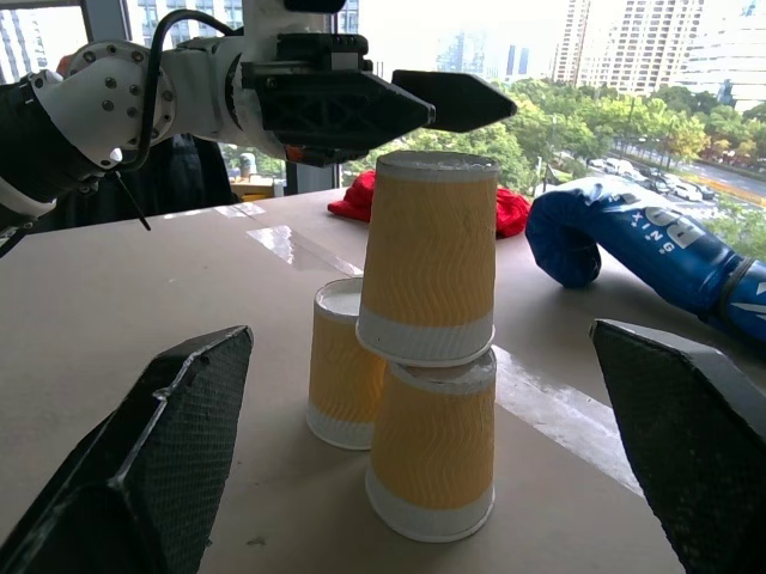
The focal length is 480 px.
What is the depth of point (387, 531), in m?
0.227
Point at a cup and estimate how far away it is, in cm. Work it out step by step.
Pixel: (429, 269)
Opposite edges: (367, 257), (495, 260)
Size in pixels = sqrt((495 - 367)^2 + (260 - 257)^2) = 128 px
Physical size: about 5.2 cm
Distance = focal length * physical size / size in pixels = 480 * 5.2 / 128 = 19.5 cm
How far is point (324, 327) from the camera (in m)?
0.257
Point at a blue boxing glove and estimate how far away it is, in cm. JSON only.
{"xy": [692, 269], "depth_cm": 37.1}
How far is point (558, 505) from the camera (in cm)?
23.5
